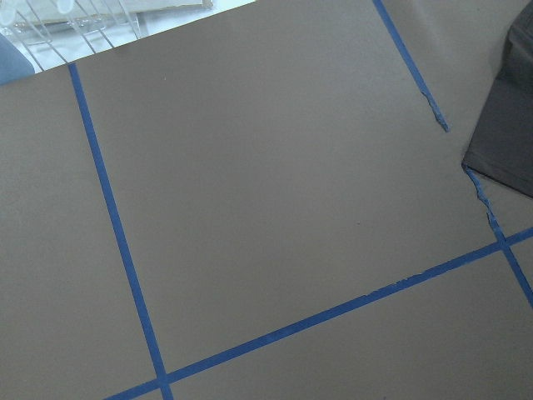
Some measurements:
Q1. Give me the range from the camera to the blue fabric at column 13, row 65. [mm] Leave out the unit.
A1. 494

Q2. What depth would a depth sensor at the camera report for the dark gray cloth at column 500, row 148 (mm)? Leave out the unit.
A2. 465

